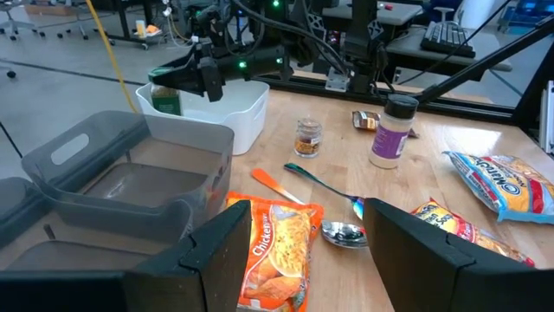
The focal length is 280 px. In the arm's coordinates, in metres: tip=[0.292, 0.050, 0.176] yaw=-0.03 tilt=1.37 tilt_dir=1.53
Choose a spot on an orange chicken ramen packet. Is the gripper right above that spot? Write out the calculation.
Orange chicken ramen packet: at (279, 251)
Spot straight below the gripper: below the picture
Offset right in the picture ≈ -0.002 m
Offset up in the picture ≈ 0.096 m
Picture right, in the arm's axes = (cos(yaw), sin(yaw)) = (cos(-0.03), sin(-0.03)) = (1.000, -0.030)
Picture up, in the arm's axes = (-sin(yaw), cos(yaw)) = (0.030, 1.000)
Move = offset right · picture right + offset up · picture up = -0.002 · (1.000, -0.030) + 0.096 · (0.030, 1.000) = (0.001, 0.096) m
Goal = tip + move = (0.292, 0.050) + (0.001, 0.096) = (0.293, 0.146) m
Length of the move = √(0.001² + 0.096²) = 0.096 m
Lined up (within 0.02 m)? 0.096 ≥ 0.02, so no
